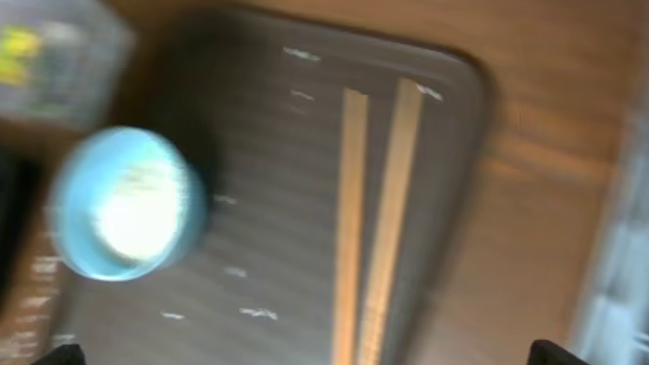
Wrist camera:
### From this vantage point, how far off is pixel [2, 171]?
around 492 mm

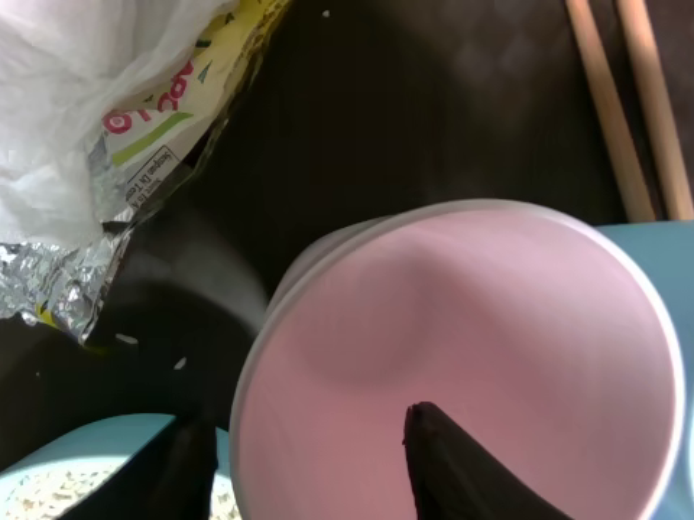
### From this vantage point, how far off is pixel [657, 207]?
around 173 mm

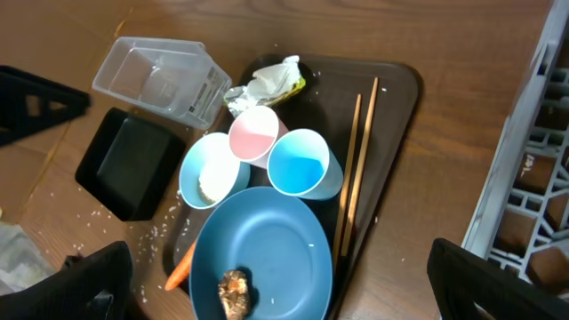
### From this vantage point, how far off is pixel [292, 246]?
around 376 mm

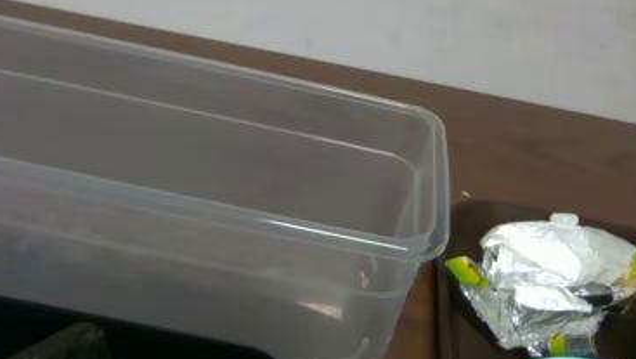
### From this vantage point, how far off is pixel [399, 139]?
around 336 mm

